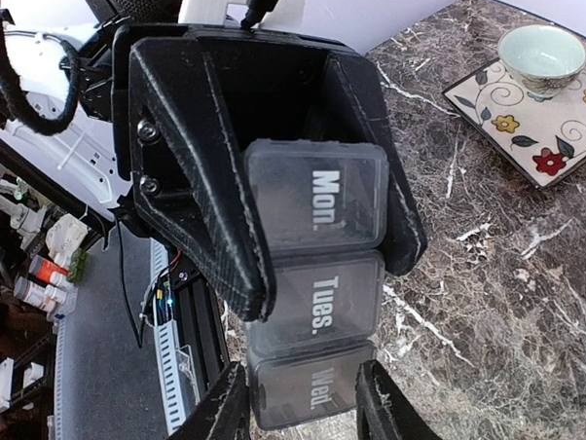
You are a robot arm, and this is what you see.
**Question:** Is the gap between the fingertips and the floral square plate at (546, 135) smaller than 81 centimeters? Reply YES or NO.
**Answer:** YES.

